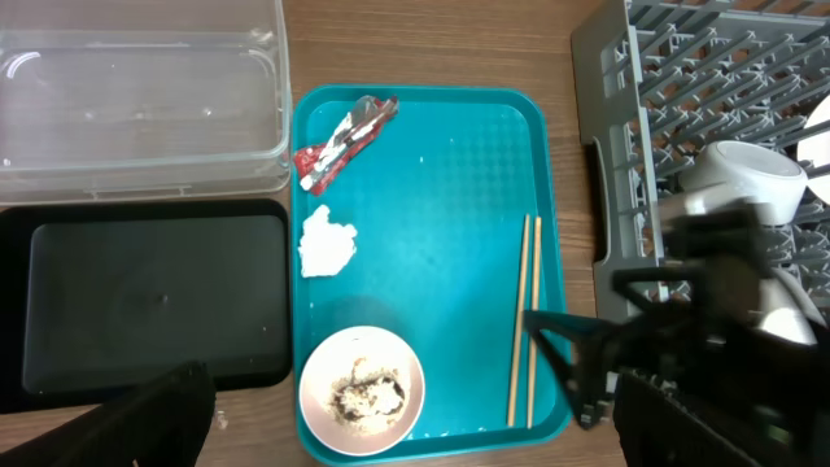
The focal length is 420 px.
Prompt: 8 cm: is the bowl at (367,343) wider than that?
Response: Yes

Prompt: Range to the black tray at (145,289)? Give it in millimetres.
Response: 431 mm

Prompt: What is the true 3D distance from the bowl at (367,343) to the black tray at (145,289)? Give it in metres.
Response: 0.235 m

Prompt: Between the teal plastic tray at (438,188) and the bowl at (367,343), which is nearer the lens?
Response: The bowl

